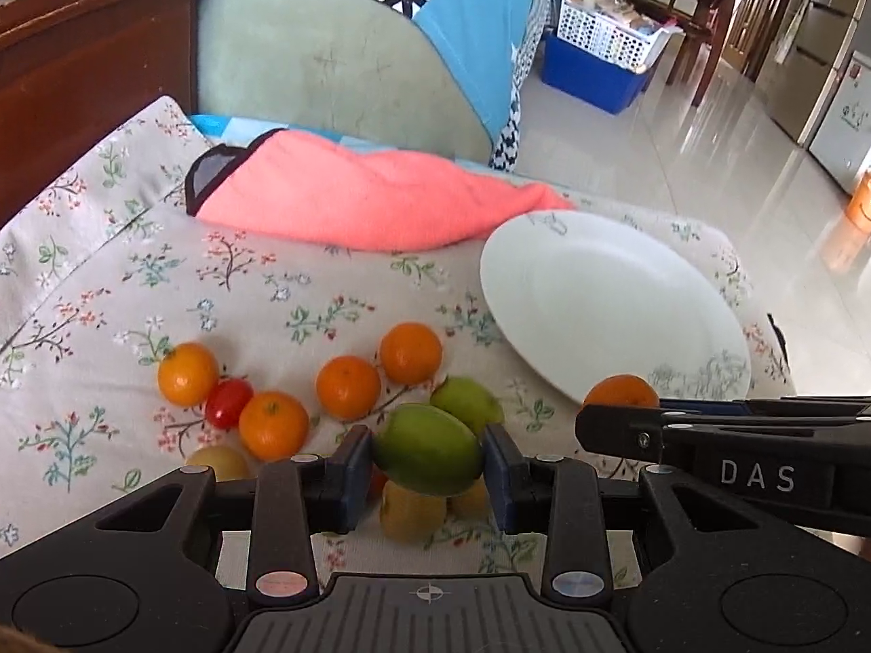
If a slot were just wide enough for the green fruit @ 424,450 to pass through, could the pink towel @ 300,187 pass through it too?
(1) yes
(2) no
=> 2
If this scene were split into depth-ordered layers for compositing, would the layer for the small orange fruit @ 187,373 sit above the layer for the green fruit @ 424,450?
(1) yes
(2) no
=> 2
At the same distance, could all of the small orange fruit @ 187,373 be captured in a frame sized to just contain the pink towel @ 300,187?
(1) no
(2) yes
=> 2
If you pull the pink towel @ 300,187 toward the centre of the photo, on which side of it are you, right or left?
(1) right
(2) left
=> 1
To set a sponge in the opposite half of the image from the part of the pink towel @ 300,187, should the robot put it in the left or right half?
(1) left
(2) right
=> 2
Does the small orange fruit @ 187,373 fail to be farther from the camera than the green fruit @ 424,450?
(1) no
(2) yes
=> 1
